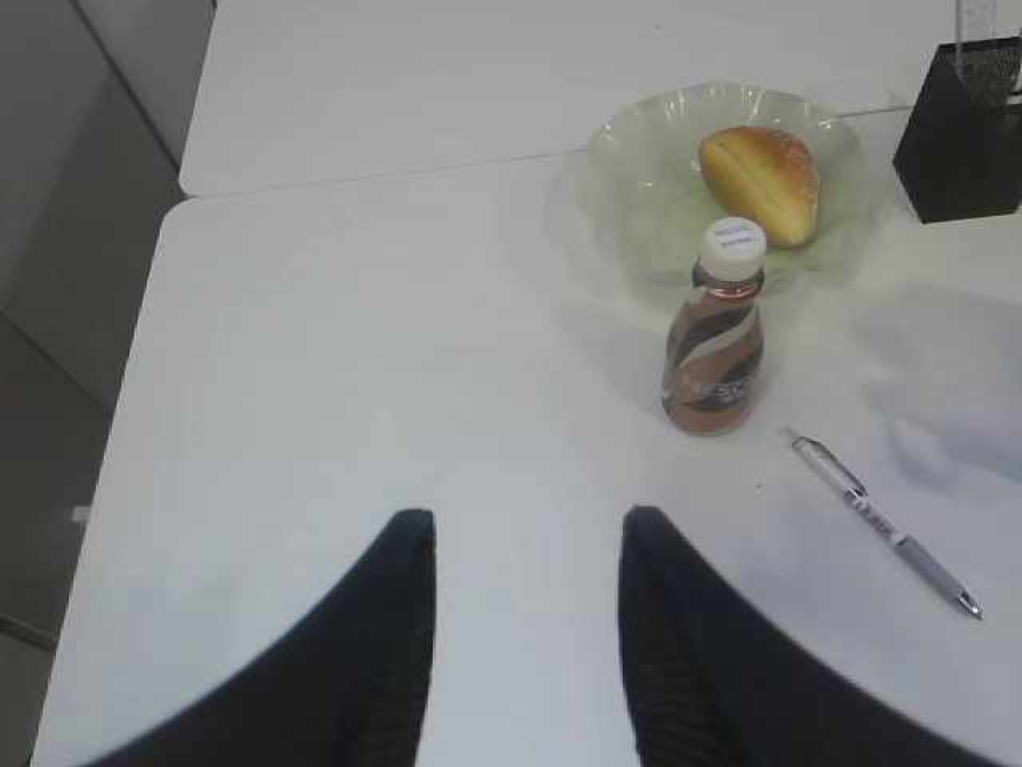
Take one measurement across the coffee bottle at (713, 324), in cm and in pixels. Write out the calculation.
Actual size: about 4.9 cm
Edges: (676, 317), (761, 335)
Size in pixels = sqrt((761 - 676)^2 + (335 - 317)^2) = 87 px
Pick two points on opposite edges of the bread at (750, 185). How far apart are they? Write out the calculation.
Actual size: about 8.2 cm
Edges: (707, 183), (816, 190)
Size in pixels = sqrt((816 - 707)^2 + (190 - 183)^2) = 109 px
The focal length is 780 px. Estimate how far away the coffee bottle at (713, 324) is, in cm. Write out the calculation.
Depth = focal length * actual size / size in pixels = 780 * 4.9 / 87 = 43.9 cm
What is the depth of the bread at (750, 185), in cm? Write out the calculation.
Depth = focal length * actual size / size in pixels = 780 * 8.2 / 109 = 58.7 cm
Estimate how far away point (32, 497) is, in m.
1.118
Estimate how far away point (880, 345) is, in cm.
54.5
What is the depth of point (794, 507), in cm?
48.5
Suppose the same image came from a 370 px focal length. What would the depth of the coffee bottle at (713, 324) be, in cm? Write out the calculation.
Depth = focal length * actual size / size in pixels = 370 * 4.9 / 87 = 20.8 cm
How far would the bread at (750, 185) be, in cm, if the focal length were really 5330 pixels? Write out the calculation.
Depth = focal length * actual size / size in pixels = 5330 * 8.2 / 109 = 401.0 cm
